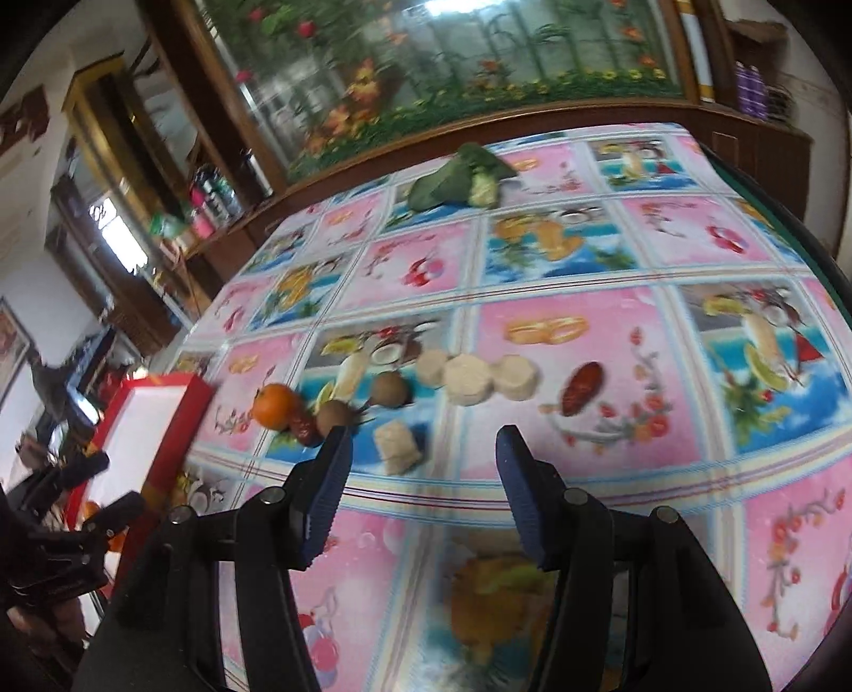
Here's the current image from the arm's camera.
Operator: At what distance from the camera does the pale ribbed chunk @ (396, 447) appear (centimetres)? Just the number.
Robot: 15.6
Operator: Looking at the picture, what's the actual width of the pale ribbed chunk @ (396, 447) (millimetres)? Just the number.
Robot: 19
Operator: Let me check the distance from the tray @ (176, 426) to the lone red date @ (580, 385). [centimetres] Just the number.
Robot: 33.3
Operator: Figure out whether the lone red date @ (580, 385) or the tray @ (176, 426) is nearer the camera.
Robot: lone red date
